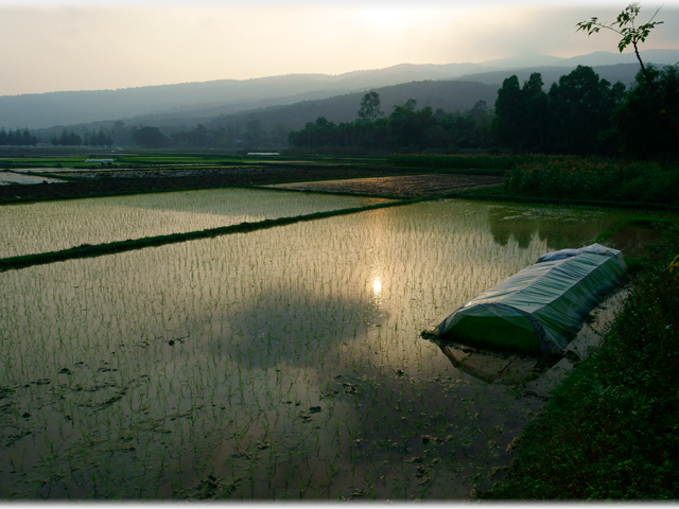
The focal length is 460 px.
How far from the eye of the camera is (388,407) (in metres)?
4.75

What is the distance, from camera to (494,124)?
49.4m

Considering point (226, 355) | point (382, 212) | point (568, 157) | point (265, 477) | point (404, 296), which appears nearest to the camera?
point (265, 477)

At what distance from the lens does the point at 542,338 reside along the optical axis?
5.79 m

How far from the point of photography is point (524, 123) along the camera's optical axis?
4597cm

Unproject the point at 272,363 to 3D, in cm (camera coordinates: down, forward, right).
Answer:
(137, 580, -85)

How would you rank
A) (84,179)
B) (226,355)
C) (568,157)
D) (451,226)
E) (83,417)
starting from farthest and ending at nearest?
(568,157)
(84,179)
(451,226)
(226,355)
(83,417)

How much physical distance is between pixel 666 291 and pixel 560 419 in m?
3.02

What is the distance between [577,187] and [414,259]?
13.5 metres

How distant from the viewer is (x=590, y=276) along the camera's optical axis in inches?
302

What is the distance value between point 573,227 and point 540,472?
1229cm

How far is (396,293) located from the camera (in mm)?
8327

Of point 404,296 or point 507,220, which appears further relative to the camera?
point 507,220

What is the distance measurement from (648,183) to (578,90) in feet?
101

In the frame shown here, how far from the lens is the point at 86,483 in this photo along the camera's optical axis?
3.74 meters

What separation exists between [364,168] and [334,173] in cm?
602

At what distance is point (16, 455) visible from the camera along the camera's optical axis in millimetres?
4078

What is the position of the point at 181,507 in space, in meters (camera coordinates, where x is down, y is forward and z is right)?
(1.90, 3.47, -1.18)

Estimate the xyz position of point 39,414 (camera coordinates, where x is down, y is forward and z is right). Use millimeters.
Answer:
(1609, 4681, -3017)

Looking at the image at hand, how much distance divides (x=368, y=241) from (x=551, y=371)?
742 centimetres

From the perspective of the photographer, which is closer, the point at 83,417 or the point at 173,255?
the point at 83,417

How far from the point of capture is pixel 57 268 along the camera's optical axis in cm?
987

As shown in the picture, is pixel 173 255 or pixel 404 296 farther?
pixel 173 255
